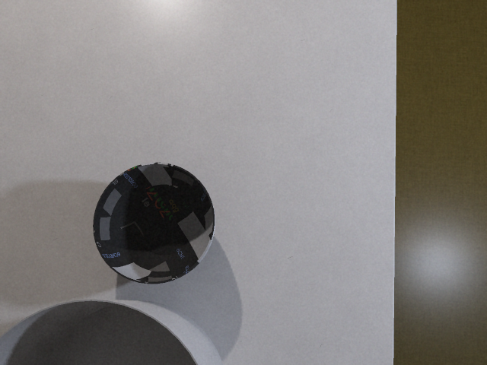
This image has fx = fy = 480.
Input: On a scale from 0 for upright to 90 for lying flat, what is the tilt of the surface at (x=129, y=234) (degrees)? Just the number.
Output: 51
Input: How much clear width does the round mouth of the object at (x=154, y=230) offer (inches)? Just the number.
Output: 4.8
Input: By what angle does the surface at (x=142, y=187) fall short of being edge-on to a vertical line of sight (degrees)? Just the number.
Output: 36
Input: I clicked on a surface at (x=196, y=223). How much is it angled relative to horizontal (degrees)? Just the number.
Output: 39
